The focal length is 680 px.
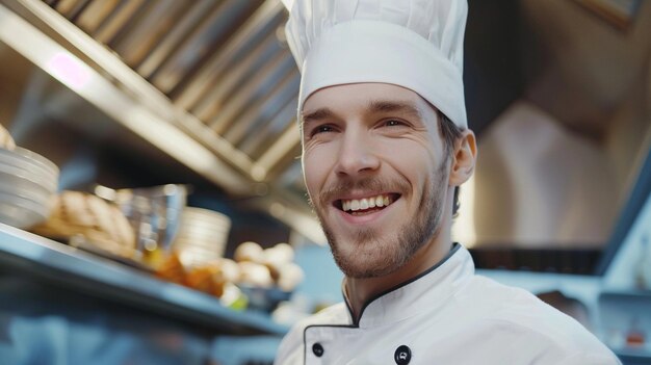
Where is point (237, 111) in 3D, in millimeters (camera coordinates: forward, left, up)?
(2449, 315, 253)

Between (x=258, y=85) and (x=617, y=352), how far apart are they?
2.06 meters

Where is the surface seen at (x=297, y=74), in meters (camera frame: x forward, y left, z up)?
(2.45, 0.10, 0.39)

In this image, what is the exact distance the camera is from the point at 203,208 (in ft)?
9.13

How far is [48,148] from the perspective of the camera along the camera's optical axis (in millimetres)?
2146

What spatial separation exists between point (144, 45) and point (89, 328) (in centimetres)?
85

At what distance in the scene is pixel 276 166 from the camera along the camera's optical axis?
2.74 meters

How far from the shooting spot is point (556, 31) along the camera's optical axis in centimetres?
242

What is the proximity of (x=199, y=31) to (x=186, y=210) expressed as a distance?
26.7 inches

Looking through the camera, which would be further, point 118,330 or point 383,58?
point 118,330

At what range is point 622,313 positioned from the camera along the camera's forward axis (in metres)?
3.59

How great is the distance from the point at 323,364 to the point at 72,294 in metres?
1.05

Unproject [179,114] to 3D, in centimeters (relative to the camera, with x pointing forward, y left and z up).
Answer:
(227, 49, 22)

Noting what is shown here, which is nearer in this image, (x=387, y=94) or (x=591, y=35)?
(x=387, y=94)

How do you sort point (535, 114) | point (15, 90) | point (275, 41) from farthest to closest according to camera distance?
point (535, 114)
point (275, 41)
point (15, 90)

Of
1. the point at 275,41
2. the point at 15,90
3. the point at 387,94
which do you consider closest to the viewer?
the point at 387,94

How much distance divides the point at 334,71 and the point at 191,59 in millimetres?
1150

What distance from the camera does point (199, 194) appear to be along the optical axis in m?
2.74

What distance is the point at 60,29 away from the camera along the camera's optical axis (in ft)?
5.82

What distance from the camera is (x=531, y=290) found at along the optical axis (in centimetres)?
329

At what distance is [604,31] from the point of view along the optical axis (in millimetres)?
2271

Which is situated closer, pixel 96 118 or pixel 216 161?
pixel 96 118

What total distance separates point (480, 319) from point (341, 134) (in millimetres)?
357
